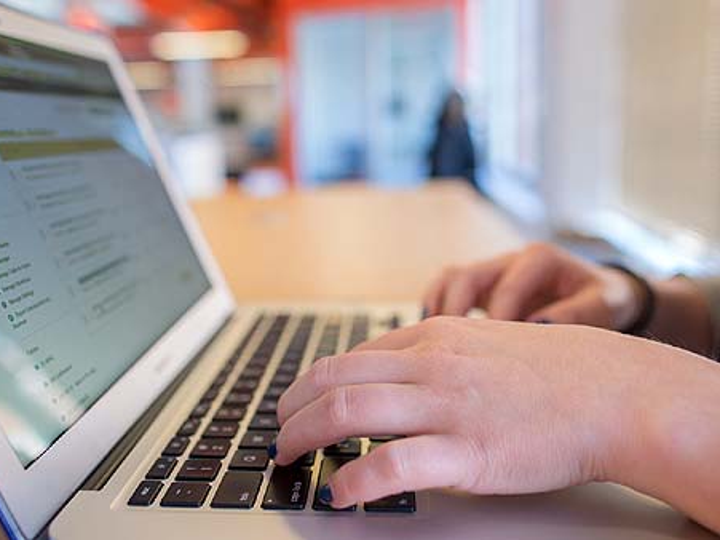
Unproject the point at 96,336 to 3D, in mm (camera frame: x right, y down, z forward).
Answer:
(-182, 46, 454)

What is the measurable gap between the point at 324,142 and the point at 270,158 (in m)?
1.61

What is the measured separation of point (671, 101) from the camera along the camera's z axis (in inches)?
81.4

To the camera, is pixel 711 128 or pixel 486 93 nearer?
pixel 711 128

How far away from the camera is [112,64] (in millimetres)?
718

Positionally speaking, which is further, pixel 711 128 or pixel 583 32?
pixel 583 32

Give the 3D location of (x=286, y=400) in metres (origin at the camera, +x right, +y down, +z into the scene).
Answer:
(-0.04, 0.08, 0.39)

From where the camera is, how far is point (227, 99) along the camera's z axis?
9.49 m

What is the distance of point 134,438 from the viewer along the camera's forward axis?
424 mm

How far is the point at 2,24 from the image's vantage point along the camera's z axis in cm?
50

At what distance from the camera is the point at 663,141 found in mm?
2177

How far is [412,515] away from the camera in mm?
335

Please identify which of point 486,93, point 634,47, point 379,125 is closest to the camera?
point 634,47

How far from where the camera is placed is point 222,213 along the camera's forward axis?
1.76 metres

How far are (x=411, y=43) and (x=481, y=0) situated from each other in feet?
4.41

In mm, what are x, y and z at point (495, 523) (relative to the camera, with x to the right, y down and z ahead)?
(66, 123, 328)

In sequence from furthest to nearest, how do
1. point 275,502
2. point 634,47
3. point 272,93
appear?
point 272,93, point 634,47, point 275,502

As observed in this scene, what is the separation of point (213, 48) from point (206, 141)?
4582 mm

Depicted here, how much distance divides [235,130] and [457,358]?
9.57 metres

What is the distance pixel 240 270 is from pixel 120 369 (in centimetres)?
61

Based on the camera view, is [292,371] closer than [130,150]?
Yes

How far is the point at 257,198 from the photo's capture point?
2040 mm

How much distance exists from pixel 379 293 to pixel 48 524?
2.08ft
